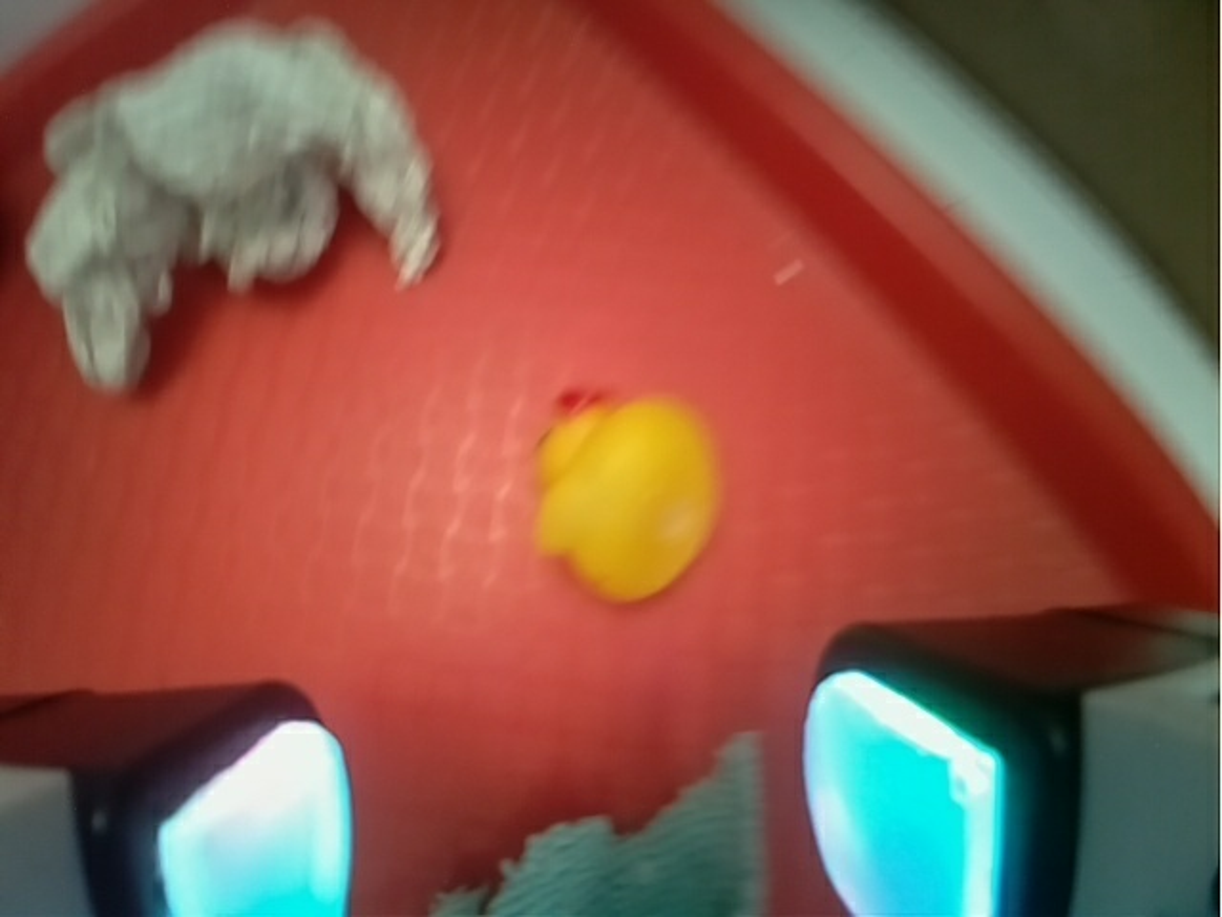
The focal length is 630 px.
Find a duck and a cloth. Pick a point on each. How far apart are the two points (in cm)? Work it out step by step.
Duck: at (631, 497), depth ≈ 9.5 cm
Cloth: at (631, 849), depth ≈ 10.2 cm
Difference in the image plane ≈ 5.9 cm
Depth difference = 10.2 - 9.5 = 0.7 cm
Distance = √(difference in the image plane² + depth difference²) = √(5.9² + 0.7²) = 5.9 cm
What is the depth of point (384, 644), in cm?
11.2
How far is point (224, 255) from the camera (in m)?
0.115
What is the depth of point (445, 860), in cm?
10.4
